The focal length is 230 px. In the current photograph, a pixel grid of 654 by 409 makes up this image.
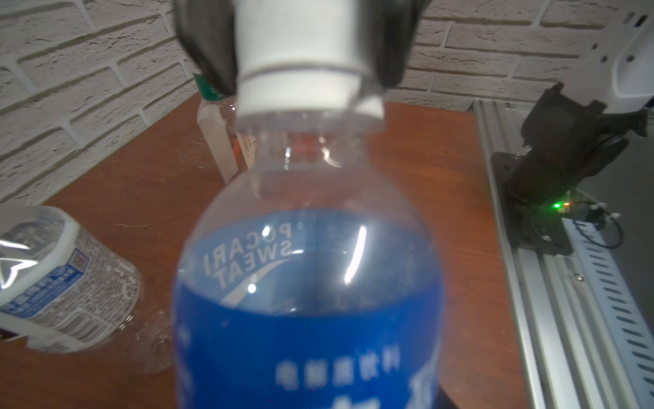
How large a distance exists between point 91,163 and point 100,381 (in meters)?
0.43

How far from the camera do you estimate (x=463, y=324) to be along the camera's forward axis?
0.26 metres

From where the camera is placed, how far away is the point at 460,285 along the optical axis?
0.28m

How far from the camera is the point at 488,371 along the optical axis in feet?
0.76

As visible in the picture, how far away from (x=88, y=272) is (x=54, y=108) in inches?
18.84

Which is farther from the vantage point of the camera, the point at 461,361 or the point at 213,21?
the point at 461,361

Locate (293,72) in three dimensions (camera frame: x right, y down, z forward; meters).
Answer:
(-0.007, -0.032, 0.056)

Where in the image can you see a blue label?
[308, 301]

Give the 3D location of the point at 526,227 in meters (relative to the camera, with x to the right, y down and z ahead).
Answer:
(0.292, 0.021, 0.326)

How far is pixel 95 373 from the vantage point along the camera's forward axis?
0.24 m

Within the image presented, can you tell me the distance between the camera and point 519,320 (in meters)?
0.26

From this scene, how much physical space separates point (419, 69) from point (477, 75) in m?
0.13

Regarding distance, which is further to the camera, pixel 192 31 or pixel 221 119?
pixel 221 119

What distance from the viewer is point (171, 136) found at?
512 millimetres

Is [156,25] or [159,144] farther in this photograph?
[156,25]

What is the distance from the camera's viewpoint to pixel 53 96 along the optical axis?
405 mm

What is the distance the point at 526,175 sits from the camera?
32.8 cm
